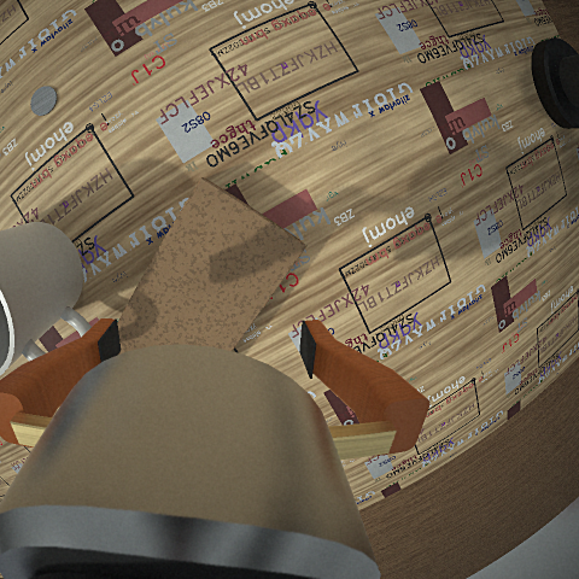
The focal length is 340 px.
* **wrist cam up-down from the gripper's centerline to the mug:** 0.9 inches up
* **Tool tip up/down in camera frame to the coin:** up
* **TCP delta to the spot at pixel <204, 17>:** 0.3 inches left / 7.4 inches up / 3.1 inches forward
* **the spot at pixel <296, 240> relative offset (hand frame):** 1.9 inches right / 1.4 inches up / 2.0 inches forward
* **tip-to-spot at pixel <455, 16> offset:** 7.4 inches right / 8.8 inches up / 3.1 inches forward
* **the mug horizontal offset from tool tip:** 3.8 inches left
